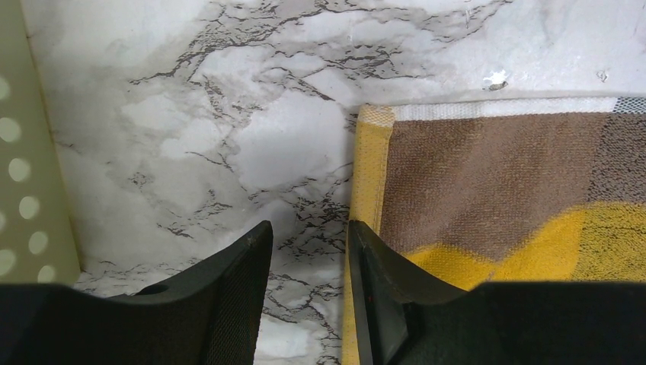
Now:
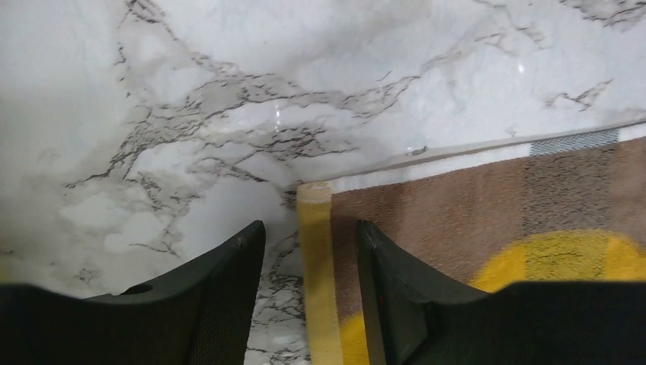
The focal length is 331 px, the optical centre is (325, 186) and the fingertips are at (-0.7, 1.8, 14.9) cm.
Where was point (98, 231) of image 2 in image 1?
[157, 134]
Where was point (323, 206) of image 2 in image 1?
[383, 131]
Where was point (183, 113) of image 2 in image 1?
[257, 16]
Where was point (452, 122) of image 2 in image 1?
[539, 57]
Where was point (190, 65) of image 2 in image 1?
out of view
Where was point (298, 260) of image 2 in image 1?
[351, 190]
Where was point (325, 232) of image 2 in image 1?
[381, 161]
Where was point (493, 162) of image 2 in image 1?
[570, 112]
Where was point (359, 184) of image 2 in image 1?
[425, 114]
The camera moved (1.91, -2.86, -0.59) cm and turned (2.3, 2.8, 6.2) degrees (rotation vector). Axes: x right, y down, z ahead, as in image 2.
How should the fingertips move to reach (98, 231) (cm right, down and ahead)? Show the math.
In image 1: (157, 134)
Lens distortion: small
Without the rotation = (157, 134) rotated by (-2.3, -2.8, -6.2) degrees = (133, 166)
Parallax in y = 166 - 231 = -65 px
Pixels from centre = 166 - 186 = -20 px
Depth = (focal length * move down - pixels from centre * move ahead) / parallax = (331 * (-2.86) - (-20) * (-0.59)) / (-65) = (-946.66 - 11.8) / (-65) = -958.46 / (-65) = 14.7 cm
Right of the camera = (x - centre x) * depth / focal length = (98 - 325) * 14.7 / 331 = -10.1 cm
Down from the camera = (y - centre y) * depth / focal length = (231 - 186) * 14.7 / 331 = 2.0 cm
Offset = (right, down, depth) - fingertips = (-10.1, 2.0, 14.7) - (-0.7, 1.8, 14.9) = (-9.4, 0.2, -0.2) cm
Would closing now pinch that exact spot? no
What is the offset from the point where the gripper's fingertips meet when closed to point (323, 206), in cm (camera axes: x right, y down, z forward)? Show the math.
In image 1: (383, 131)
Lens distortion: small
Without the rotation = (383, 131) rotated by (-2.3, -2.8, -6.2) degrees = (361, 140)
Parallax in y = 140 - 206 = -66 px
Pixels from centre = 140 - 186 = -46 px
Depth = (focal length * move down - pixels from centre * move ahead) / parallax = (331 * (-2.86) - (-46) * (-0.59)) / (-66) = (-946.66 - 27.14) / (-66) = -973.8 / (-66) = 14.8 cm
Right of the camera = (x - centre x) * depth / focal length = (323 - 325) * 14.8 / 331 = -0.1 cm
Down from the camera = (y - centre y) * depth / focal length = (206 - 186) * 14.8 / 331 = 0.9 cm
Offset = (right, down, depth) - fingertips = (-0.1, 0.9, 14.8) - (-0.7, 1.8, 14.9) = (0.6, -0.9, -0.1) cm
Would closing now pinch that exact spot? maybe
